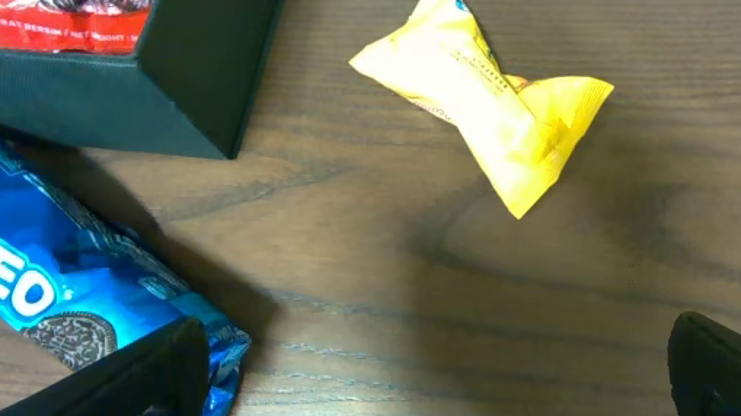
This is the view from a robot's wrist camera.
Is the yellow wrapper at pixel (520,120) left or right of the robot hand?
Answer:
right
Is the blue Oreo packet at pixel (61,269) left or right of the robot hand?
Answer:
left
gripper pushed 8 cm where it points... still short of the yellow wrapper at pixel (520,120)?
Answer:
yes
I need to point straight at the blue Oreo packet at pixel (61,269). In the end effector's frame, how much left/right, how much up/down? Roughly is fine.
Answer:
left by 13 cm; down by 3 cm
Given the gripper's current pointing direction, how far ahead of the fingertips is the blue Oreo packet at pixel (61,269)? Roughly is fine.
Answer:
7 cm
